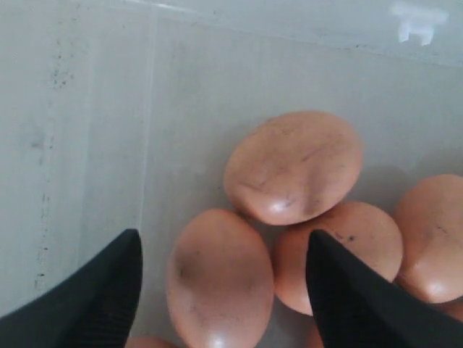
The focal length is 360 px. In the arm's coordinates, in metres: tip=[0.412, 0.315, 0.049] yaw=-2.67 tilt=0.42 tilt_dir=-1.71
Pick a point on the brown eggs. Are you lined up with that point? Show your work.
Brown eggs: at (221, 279)
Going straight down, the gripper lands at: (225, 249)
Error right in the image ~ -0.002 m
Error up in the image ~ -0.009 m
Image right, in the arm's axes = (cos(yaw), sin(yaw)) = (cos(-2.67), sin(-2.67)) = (-0.891, -0.454)
Image up, in the arm's axes = (-sin(yaw), cos(yaw)) = (0.454, -0.891)
Move = error right * image right + error up * image up = -0.002 * (-0.891, -0.454) + (-0.009) * (0.454, -0.891) = (-0.002, 0.009) m
Goal = tip + move = (0.412, 0.315) + (-0.002, 0.009) = (0.410, 0.324) m
Length of the move = sqrt((-0.002)**2 + 0.009**2) = 0.009 m
Lined up (within 0.02 m)? 0.009 < 0.02, so yes
